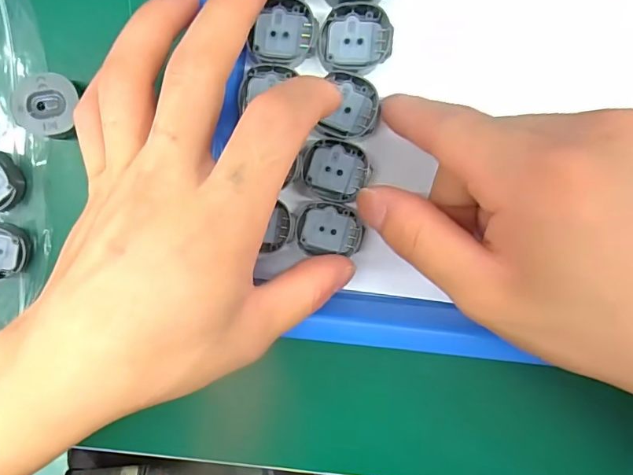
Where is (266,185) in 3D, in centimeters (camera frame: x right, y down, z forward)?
(-1.6, -1.6, 14.2)

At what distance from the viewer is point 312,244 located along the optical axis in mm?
206

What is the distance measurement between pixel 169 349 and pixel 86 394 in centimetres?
3.1

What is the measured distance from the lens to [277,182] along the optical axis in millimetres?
146

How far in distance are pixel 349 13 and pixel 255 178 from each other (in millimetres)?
96

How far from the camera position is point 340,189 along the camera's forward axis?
20.4cm

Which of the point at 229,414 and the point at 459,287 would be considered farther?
the point at 229,414

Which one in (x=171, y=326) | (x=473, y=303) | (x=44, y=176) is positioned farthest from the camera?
(x=44, y=176)

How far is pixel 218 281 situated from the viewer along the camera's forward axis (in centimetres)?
14.0

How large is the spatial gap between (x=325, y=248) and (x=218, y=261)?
7.6cm

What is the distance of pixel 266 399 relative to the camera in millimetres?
285

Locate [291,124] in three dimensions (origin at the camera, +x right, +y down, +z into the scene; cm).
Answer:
(-0.8, -3.4, 14.1)

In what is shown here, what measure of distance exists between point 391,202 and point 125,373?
10.9cm

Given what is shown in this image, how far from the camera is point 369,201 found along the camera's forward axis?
18.2cm

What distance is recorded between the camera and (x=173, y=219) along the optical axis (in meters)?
0.139

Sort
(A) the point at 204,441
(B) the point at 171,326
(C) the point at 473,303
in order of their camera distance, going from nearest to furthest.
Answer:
(B) the point at 171,326, (C) the point at 473,303, (A) the point at 204,441

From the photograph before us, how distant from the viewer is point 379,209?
7.01 inches

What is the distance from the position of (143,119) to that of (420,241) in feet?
0.336

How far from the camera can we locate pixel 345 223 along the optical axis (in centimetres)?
20.6

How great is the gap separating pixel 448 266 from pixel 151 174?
0.103 metres

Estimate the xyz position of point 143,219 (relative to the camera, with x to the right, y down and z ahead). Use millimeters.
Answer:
(-55, -6, 141)

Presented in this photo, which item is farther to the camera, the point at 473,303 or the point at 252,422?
the point at 252,422

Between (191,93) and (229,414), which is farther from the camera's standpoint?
(229,414)
